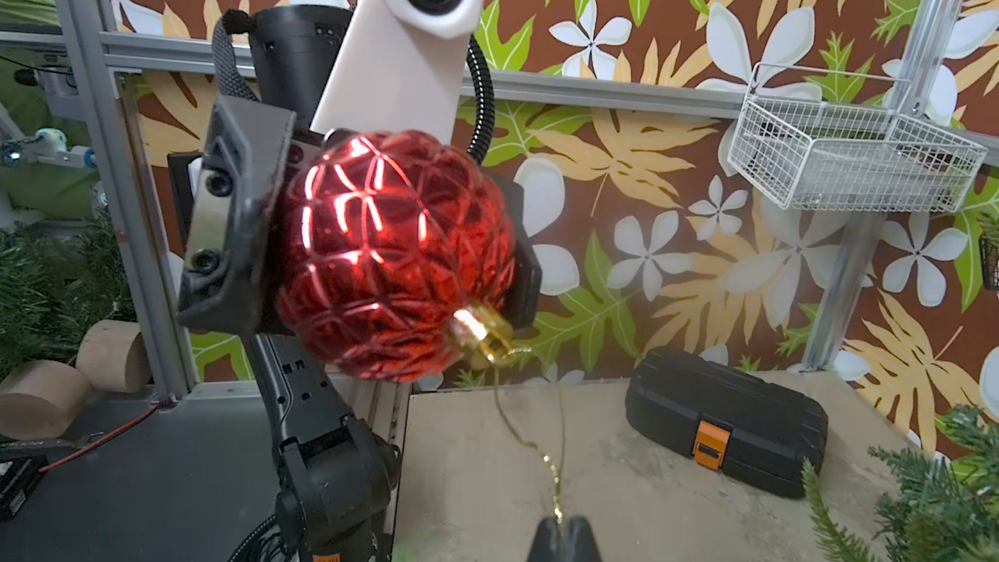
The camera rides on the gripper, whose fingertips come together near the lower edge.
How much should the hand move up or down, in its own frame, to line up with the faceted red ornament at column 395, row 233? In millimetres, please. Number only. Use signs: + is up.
51

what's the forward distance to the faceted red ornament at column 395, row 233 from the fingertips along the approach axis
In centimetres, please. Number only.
2.6

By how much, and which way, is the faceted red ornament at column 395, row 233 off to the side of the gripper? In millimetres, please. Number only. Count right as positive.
-33

